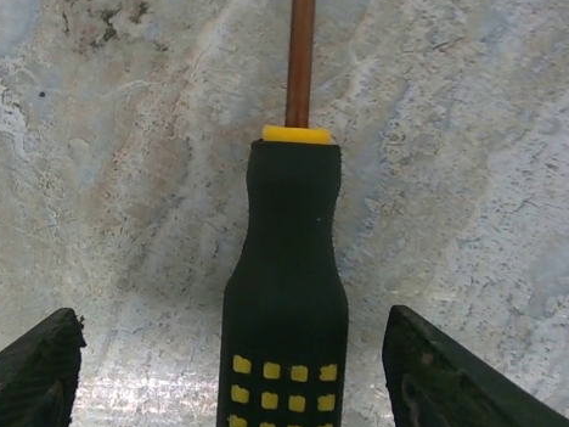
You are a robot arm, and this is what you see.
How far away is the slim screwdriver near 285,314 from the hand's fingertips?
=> 1.4 cm
